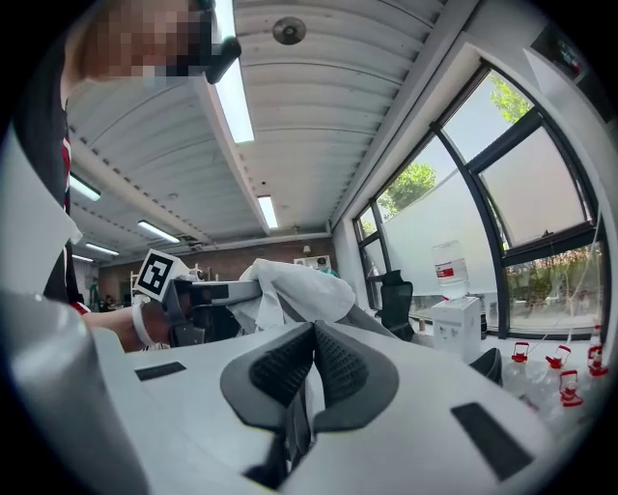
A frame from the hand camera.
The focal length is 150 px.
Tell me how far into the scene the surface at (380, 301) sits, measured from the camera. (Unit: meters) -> 3.439
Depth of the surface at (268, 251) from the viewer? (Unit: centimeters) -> 501.2
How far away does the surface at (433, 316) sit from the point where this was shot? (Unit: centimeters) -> 101.0
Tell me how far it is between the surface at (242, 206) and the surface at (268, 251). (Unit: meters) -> 2.088
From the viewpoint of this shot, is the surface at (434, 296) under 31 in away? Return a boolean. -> false
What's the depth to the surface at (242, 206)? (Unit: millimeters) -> 3239
